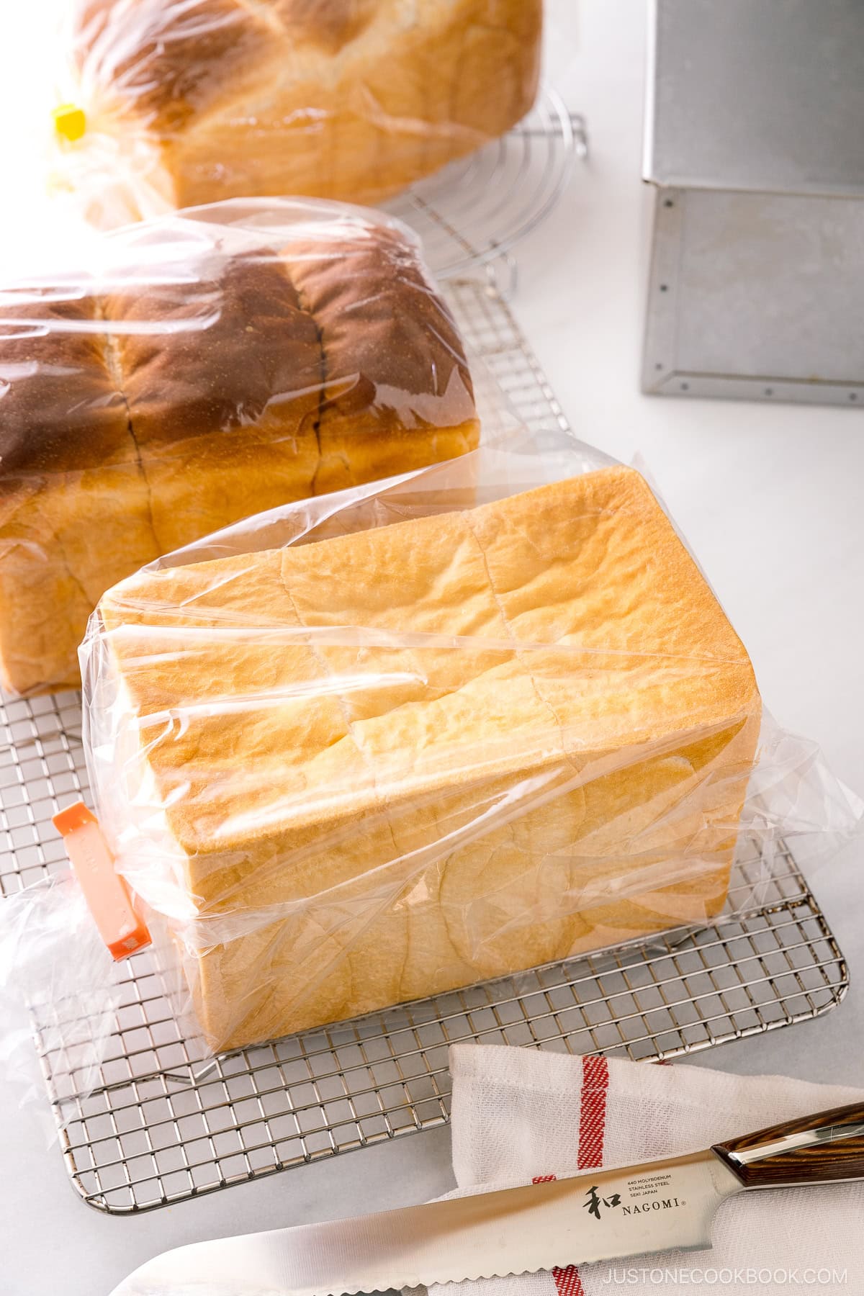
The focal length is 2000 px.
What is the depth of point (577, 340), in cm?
83.5
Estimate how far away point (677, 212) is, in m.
0.75
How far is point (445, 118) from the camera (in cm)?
84.5
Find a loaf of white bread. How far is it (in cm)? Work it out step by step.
Position in the image: (426, 748)
Edge pixels: (105, 821), (753, 675)
Apparent size = sqrt((753 - 105)^2 + (821 - 675)^2) = 664 px
Real size: about 19.5 cm
Distance from the camera = focal length * real size / apparent size = 2000 * 19.5 / 664 = 58.7 cm
